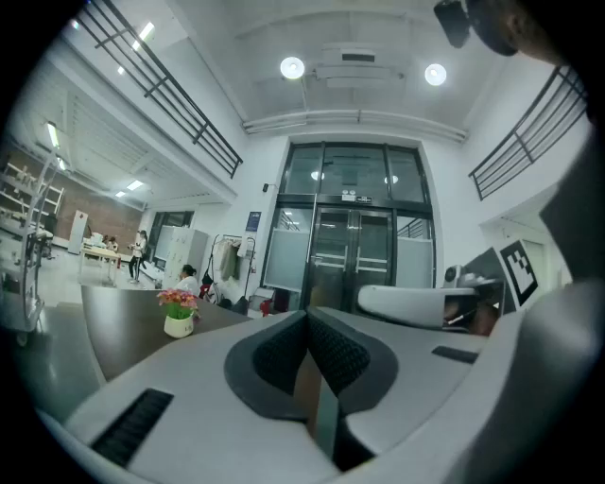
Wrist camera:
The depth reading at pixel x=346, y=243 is 2.67 metres.
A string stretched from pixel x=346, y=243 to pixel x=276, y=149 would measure 3.09 metres.
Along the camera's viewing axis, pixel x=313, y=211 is 3.01 metres out.
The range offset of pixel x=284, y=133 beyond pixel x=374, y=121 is 0.77 metres.
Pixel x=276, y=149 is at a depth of 3.45 metres.
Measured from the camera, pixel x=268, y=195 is 3.17 metres away.
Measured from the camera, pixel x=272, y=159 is 3.40 metres away.
